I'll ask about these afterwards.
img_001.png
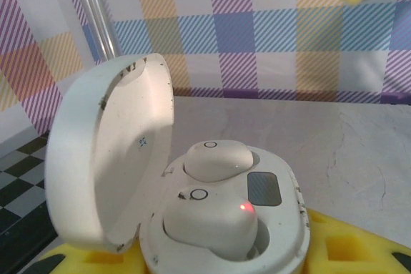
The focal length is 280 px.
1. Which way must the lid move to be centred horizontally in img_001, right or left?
right
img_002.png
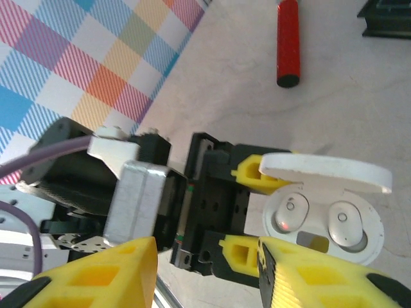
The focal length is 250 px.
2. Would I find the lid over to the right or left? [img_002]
right
